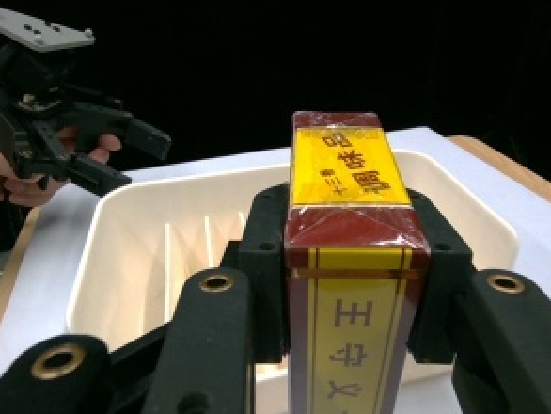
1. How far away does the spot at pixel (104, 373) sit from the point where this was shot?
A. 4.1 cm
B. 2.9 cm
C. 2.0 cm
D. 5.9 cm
D
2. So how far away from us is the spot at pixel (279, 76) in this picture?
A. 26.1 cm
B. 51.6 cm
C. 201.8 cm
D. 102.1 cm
D
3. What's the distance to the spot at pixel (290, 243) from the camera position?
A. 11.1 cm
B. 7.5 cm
B
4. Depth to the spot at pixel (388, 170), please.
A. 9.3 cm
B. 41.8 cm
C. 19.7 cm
A
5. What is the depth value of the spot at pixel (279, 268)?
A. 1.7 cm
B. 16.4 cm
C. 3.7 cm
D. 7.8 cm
D
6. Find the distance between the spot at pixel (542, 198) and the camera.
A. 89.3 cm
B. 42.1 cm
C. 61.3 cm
B
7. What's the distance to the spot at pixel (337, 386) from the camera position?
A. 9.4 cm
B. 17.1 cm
A
